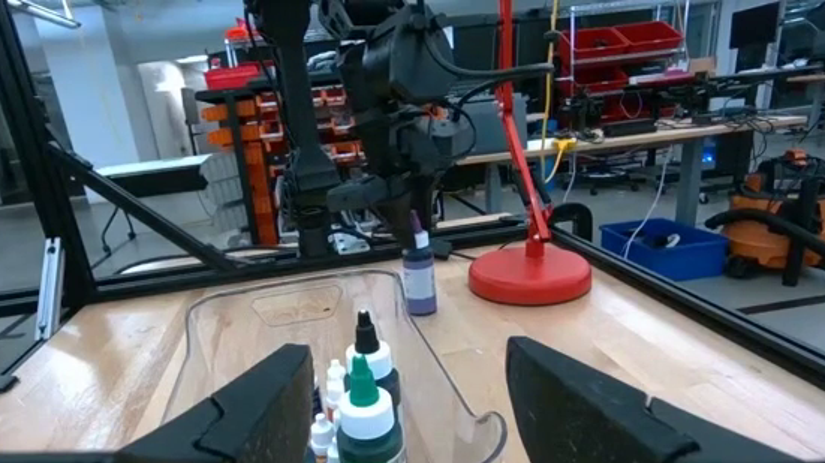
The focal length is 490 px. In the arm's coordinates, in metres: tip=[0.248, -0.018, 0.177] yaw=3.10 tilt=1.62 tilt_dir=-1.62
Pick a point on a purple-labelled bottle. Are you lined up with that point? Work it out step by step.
Purple-labelled bottle: at (416, 256)
Going straight down, the gripper lands: below the picture
Gap right in the picture ≈ 0.031 m
Gap up in the picture ≈ 0.422 m
Picture right, in the arm's axes = (cos(yaw), sin(yaw)) = (cos(3.10), sin(3.10)) = (-0.999, 0.042)
Picture up, in the arm's axes = (-sin(yaw), cos(yaw)) = (-0.042, -0.999)
Move = gap right * picture right + gap up * picture up = 0.031 * (-0.999, 0.042) + 0.422 * (-0.042, -0.999) = (-0.049, -0.420) m
Target = tip + move = (0.248, -0.018) + (-0.049, -0.420) = (0.199, -0.438) m
Distance to move = sqrt((-0.049)^2 + (-0.420)^2) = 0.423 m
Lined up (within 0.02 m)? 0.423 >= 0.02, so no
